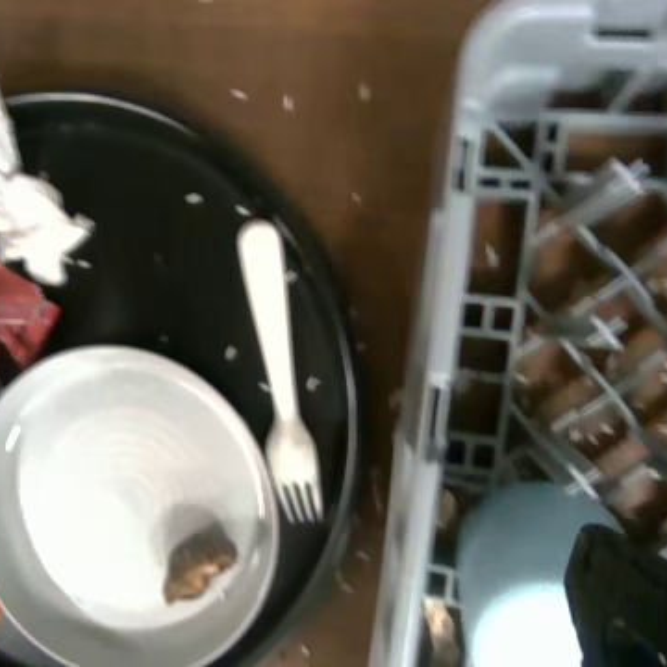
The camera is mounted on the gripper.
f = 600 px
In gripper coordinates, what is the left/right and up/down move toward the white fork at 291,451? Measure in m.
0.011 metres right; 0.114 metres down
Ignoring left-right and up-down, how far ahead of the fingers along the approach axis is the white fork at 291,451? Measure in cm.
Approx. 18.6 centimetres
